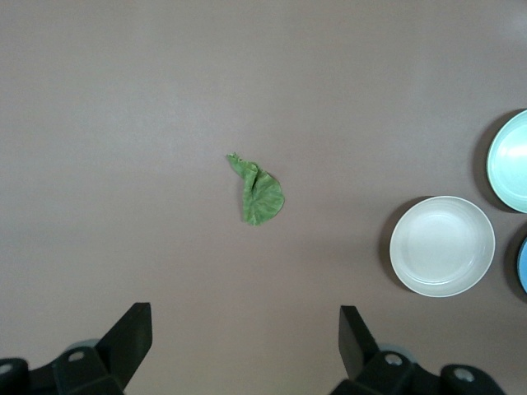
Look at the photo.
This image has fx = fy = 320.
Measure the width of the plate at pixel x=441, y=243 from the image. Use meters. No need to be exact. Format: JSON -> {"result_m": 0.20}
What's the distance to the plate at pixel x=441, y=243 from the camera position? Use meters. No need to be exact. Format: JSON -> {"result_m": 0.62}
